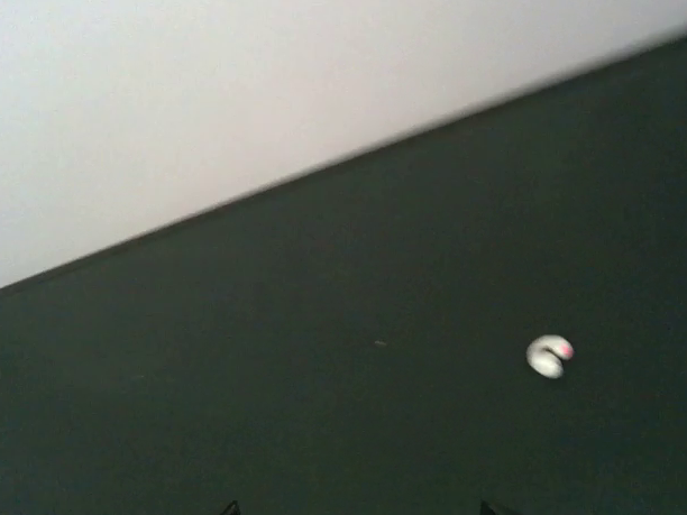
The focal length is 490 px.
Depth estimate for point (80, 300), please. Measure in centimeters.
Roughly 57.2cm
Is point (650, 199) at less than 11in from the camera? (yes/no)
No
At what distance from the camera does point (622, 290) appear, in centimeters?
Roughly 33.9cm
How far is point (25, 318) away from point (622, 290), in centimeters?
Roughly 64.3cm
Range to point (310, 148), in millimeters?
Roughly 527mm
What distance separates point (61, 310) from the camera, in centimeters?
Roughly 57.6cm
